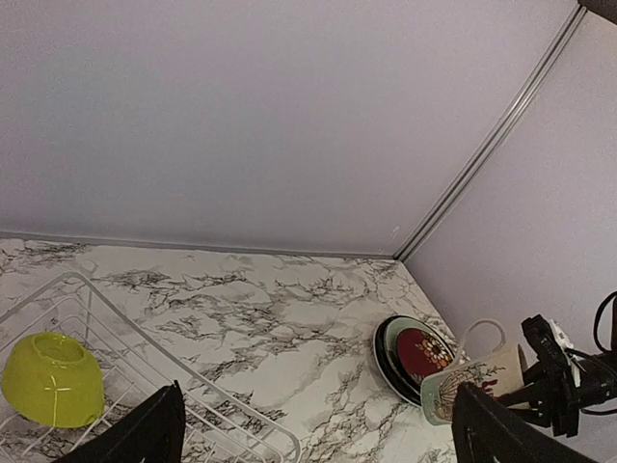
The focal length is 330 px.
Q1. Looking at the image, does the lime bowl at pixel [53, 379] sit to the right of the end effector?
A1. no

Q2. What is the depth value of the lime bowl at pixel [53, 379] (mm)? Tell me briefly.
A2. The depth is 199 mm.

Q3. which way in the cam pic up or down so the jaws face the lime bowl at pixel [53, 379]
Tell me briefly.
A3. Down, in its own frame.

